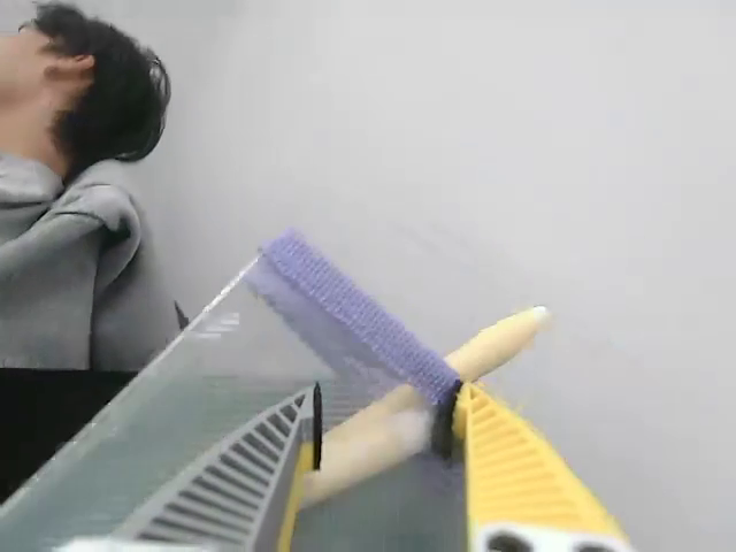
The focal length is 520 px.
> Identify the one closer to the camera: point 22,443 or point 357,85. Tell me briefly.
Looking at point 22,443 and point 357,85, the camera sits closer to point 22,443.
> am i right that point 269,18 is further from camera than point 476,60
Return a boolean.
True
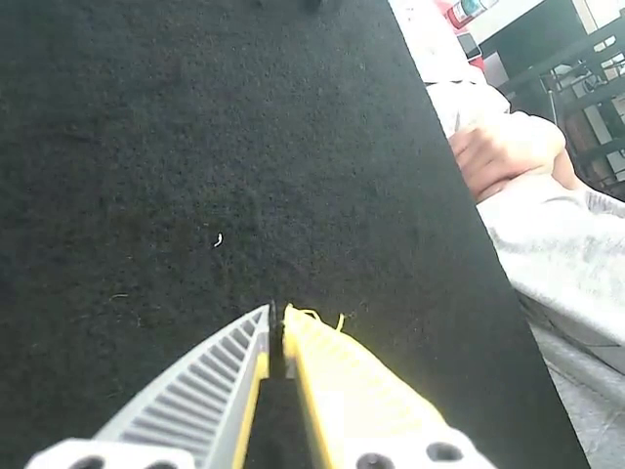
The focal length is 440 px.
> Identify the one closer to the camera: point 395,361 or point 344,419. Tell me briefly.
Looking at point 395,361 and point 344,419, the camera sits closer to point 344,419.
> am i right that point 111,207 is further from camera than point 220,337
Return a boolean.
True
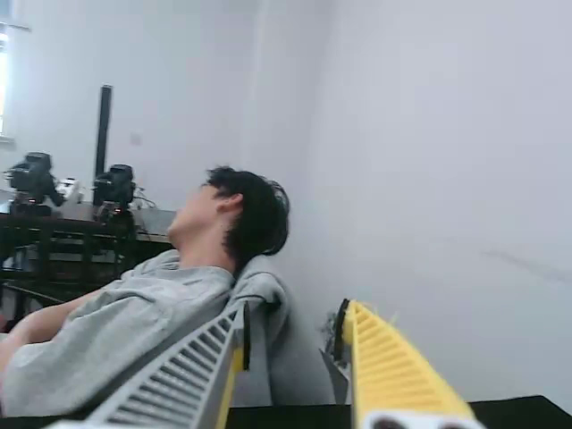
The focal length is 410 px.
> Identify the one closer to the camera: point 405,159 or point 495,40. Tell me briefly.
Looking at point 405,159 and point 495,40, the camera sits closer to point 495,40.
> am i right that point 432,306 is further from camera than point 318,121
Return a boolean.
False
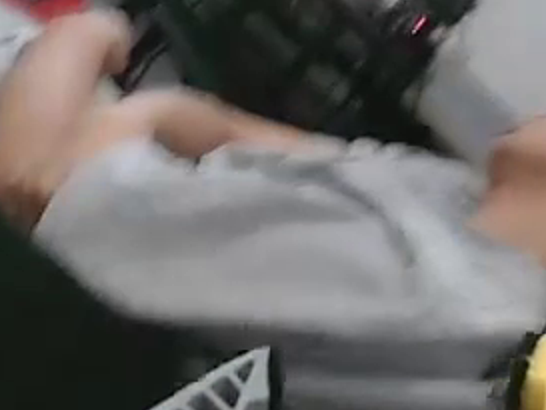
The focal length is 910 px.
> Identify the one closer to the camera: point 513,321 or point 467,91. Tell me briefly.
Looking at point 513,321 and point 467,91, the camera sits closer to point 513,321.
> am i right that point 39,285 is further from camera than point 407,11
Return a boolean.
False
